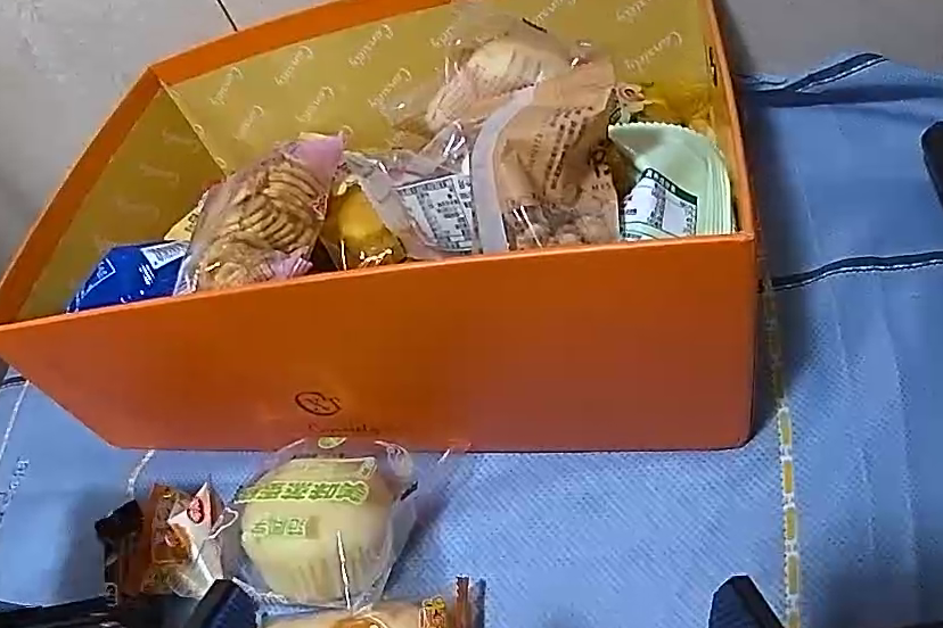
Input: With respect to the pale cake, does the orange box at pixel [425, 353] appear down or up in the frame?
Output: up
Input: Is the width of the pale cake smaller than 20 cm? (Y/N)
Output: Y.
